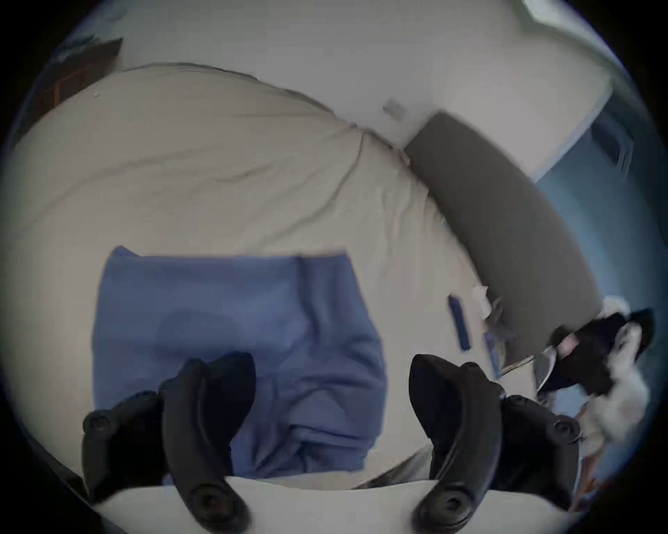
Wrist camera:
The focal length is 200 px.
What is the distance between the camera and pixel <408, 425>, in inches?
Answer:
8.1 inches
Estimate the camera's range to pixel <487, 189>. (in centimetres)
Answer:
72.0 centimetres
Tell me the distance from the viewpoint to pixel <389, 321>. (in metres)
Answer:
0.285 metres
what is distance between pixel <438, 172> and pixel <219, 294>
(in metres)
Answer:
1.246 metres
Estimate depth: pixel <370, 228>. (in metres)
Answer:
0.383 metres
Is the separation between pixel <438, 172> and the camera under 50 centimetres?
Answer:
no
